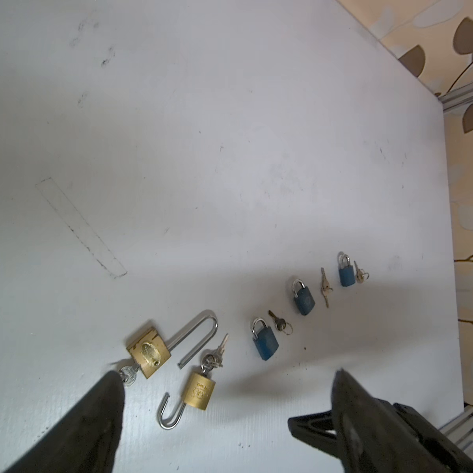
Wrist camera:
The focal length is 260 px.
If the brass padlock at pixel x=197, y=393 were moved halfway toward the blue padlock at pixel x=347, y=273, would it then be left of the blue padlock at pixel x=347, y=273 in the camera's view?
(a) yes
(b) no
a

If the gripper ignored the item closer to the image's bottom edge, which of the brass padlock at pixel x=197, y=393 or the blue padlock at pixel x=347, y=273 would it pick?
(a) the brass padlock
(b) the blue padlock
b

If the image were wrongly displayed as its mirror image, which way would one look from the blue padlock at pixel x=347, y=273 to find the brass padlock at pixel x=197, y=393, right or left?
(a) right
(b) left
a

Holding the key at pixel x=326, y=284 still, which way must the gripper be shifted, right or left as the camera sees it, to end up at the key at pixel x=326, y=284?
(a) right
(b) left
a

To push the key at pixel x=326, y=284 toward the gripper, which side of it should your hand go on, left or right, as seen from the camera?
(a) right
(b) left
a

